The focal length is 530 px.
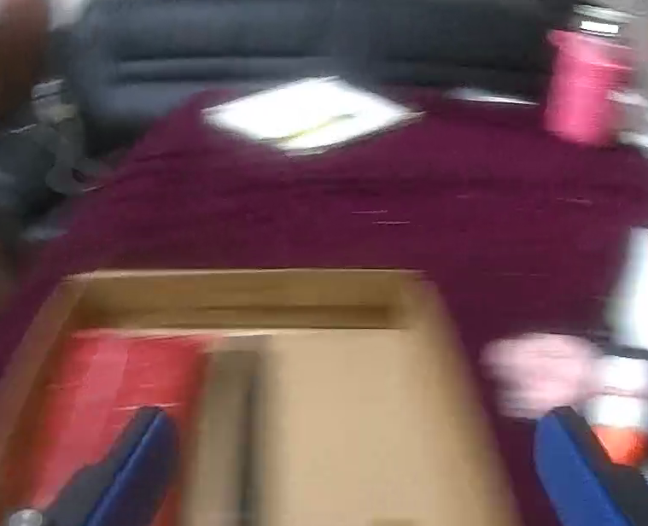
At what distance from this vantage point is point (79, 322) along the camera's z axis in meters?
0.284

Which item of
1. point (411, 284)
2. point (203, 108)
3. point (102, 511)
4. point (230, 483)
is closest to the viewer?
point (102, 511)

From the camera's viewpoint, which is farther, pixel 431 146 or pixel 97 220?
pixel 431 146

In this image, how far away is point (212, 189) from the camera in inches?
18.47

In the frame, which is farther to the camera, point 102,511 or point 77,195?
point 77,195

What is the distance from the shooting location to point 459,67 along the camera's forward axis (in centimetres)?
149.3

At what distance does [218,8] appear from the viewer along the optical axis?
1.400 meters

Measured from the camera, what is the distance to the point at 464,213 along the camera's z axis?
0.454 meters

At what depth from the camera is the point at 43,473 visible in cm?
18.8

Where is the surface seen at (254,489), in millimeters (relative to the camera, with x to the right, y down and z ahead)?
(-32, 102, 219)

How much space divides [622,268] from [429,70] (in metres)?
1.251

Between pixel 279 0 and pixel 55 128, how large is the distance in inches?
29.58

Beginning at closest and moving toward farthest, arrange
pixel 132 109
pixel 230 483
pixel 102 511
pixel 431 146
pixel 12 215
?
pixel 102 511
pixel 230 483
pixel 431 146
pixel 12 215
pixel 132 109

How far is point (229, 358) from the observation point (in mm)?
290

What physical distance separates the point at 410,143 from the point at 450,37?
1072 millimetres

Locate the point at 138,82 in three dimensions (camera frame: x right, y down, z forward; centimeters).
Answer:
(-56.1, -53.9, 144.3)

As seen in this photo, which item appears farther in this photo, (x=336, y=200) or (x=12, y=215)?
(x=12, y=215)

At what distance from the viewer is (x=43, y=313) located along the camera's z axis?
311 mm

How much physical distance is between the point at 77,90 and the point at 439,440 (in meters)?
1.552

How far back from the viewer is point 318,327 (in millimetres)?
316

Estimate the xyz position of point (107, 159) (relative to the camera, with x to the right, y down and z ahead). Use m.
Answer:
(-0.637, -0.302, 1.426)

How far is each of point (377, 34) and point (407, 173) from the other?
1096mm

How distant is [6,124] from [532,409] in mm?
1544
